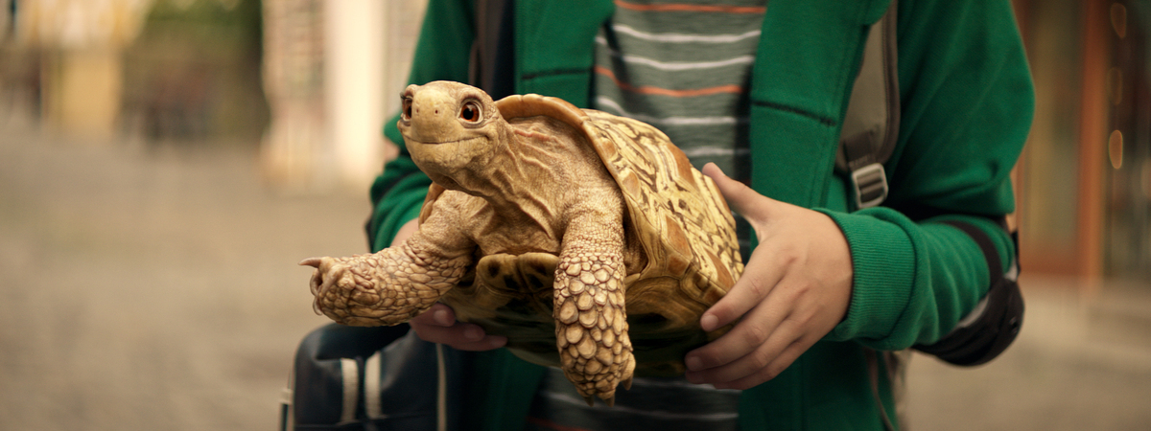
**Question:** Tell me the distance from the viewpoint to the tortoise.
A. 55.5 centimeters
B. 33.9 centimeters
**Answer:** A

